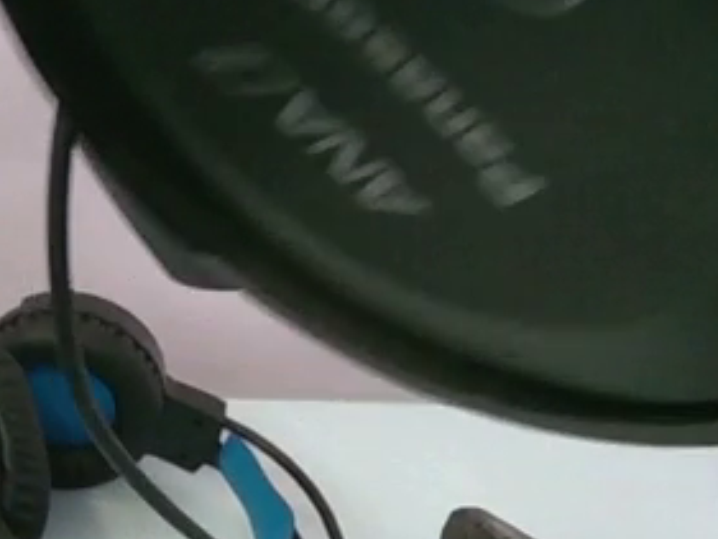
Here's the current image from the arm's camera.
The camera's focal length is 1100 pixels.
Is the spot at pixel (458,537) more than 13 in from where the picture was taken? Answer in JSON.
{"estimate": false}
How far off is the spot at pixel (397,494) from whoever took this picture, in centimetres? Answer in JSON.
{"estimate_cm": 63.8}
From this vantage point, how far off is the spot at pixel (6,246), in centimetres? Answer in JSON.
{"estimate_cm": 65.0}
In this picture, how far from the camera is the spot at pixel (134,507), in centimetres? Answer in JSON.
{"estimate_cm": 55.1}
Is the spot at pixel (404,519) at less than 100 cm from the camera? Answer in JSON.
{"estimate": true}
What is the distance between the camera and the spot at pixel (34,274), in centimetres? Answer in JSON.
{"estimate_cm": 66.6}
